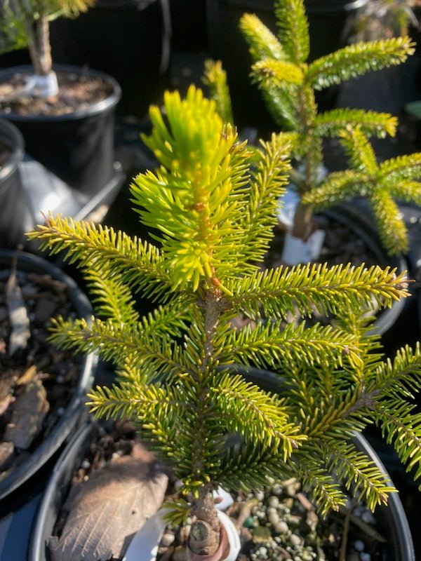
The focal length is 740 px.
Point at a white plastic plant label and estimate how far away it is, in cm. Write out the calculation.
Pixel: (302, 248)
Edges: (282, 257), (323, 239)
Apparent size = √((323 − 282)² + (257 − 239)²) = 45 px
Physical size ≈ 3.7 cm
Depth = focal length × physical size / apparent size = 740 × 3.7 / 45 = 60.8 cm
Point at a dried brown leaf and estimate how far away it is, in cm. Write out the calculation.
Pixel: (17, 315)
Edges: (12, 268), (19, 348)
Apparent size = √((19 − 12)² + (348 − 268)²) = 80 px
Physical size ≈ 6.0 cm
Depth = focal length × physical size / apparent size = 740 × 6.0 / 80 = 55.5 cm
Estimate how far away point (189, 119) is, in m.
0.31
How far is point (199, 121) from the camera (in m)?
0.31
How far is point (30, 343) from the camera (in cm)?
55.3
